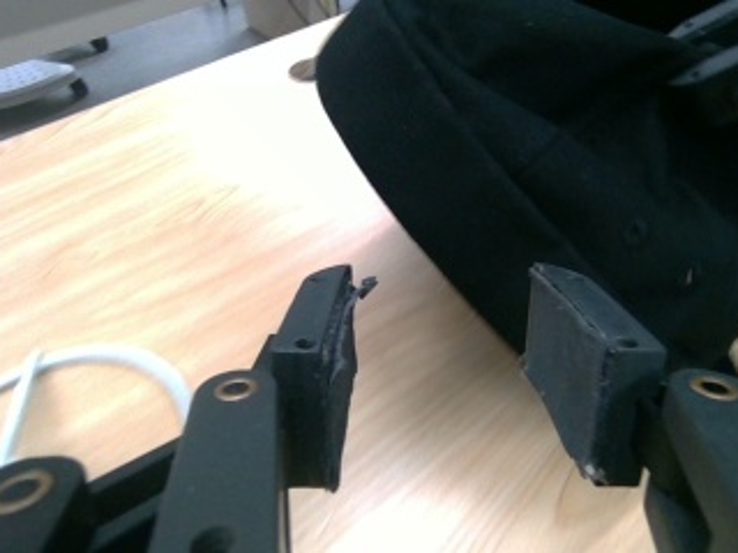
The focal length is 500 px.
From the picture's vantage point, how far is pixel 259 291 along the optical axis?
0.281 m

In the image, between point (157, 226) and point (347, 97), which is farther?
point (157, 226)

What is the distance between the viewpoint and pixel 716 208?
18.1 cm

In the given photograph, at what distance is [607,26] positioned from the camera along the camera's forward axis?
158 millimetres

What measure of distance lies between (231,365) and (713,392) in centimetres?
22.0

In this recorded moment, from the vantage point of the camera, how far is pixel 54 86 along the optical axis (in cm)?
155.7

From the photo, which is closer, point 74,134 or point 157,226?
point 157,226

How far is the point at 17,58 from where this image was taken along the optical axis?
3.744 feet

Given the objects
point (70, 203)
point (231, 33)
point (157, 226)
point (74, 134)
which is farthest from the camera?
point (231, 33)

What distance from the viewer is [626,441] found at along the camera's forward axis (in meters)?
0.074

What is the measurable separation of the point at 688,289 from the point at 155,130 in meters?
0.388

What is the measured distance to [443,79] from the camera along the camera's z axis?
15.6 cm

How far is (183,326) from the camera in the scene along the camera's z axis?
0.885 ft

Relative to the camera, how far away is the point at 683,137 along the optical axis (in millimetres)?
175

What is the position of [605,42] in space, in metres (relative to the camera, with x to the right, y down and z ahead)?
(0.077, -0.076, 0.158)

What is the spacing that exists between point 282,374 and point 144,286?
0.812ft

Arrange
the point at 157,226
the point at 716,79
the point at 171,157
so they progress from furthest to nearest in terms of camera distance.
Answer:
the point at 171,157 → the point at 157,226 → the point at 716,79

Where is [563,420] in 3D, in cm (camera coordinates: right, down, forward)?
(3.4, 2.5, 8.5)

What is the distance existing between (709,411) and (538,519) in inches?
6.04

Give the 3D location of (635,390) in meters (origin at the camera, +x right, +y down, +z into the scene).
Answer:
(0.039, 0.017, 0.071)

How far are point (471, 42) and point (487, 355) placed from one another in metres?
0.142

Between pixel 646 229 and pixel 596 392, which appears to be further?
pixel 646 229

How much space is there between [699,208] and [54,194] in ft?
1.276
